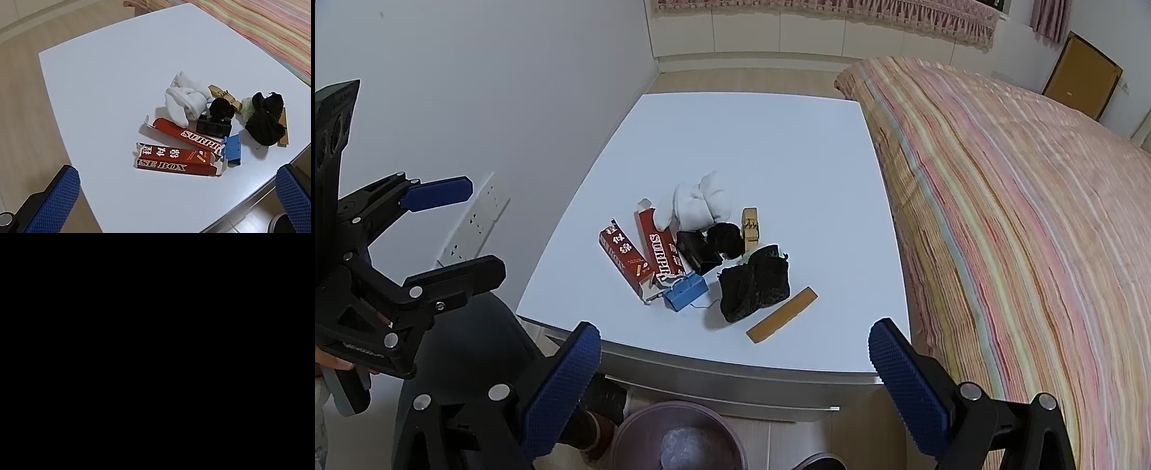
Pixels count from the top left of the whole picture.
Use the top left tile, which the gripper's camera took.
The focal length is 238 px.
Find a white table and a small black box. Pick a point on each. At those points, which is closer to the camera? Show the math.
White table: at (106, 81), depth ≈ 33.4 cm
Small black box: at (214, 127), depth ≈ 27.3 cm
Comparison: 27.3 < 33.4
Answer: small black box
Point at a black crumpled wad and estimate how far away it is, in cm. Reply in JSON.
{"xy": [266, 125], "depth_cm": 25.7}
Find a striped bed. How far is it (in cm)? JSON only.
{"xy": [310, 16], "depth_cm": 66.8}
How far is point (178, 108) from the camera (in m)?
0.274
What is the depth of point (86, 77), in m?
0.340
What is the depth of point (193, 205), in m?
0.221
